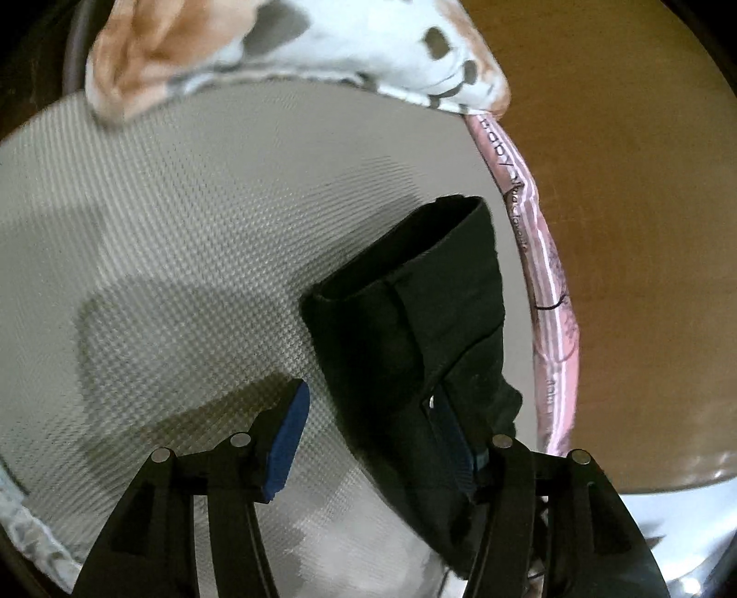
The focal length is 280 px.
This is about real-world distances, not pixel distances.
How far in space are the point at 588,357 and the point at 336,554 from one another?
0.817 meters

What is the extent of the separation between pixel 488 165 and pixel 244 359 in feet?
1.559

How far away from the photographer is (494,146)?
382mm

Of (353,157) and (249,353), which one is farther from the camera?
(353,157)

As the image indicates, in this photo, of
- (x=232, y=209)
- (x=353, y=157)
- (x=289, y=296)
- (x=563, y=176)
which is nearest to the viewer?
(x=232, y=209)

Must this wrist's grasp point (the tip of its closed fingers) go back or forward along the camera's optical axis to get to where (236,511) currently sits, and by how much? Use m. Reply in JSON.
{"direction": "back", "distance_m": 0.077}

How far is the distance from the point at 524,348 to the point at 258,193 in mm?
523

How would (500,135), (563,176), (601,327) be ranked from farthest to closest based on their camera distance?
(601,327), (563,176), (500,135)

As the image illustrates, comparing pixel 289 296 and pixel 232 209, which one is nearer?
pixel 232 209

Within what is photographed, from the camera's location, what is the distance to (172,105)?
88 millimetres

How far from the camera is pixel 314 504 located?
14.3 centimetres

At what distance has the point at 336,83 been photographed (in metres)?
0.171

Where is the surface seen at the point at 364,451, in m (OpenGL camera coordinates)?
(-0.004, -0.092, -0.172)

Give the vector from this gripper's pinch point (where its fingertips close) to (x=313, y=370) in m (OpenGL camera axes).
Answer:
(-0.031, 0.003, -0.021)

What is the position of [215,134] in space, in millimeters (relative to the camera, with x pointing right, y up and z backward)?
(-80, 92, -110)

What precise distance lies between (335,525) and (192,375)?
13.6 centimetres

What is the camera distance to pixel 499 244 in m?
0.405

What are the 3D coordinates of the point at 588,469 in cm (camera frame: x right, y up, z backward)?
(6.6, -4.8, -5.7)

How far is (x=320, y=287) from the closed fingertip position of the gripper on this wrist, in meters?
0.058

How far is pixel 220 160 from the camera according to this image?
114 mm

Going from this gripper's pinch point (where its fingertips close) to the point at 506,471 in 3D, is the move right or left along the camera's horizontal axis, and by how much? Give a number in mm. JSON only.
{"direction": "right", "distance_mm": 38}

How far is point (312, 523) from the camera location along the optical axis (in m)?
0.139

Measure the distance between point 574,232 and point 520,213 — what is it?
0.242m

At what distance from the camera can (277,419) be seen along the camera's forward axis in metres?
0.093

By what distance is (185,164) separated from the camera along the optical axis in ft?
0.332

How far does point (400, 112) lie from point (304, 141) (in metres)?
0.141

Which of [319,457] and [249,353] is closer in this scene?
[249,353]
